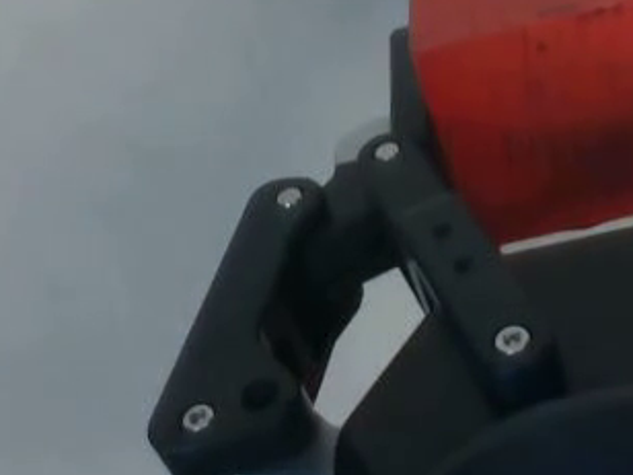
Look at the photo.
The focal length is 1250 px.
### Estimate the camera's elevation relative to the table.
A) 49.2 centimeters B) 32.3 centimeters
B

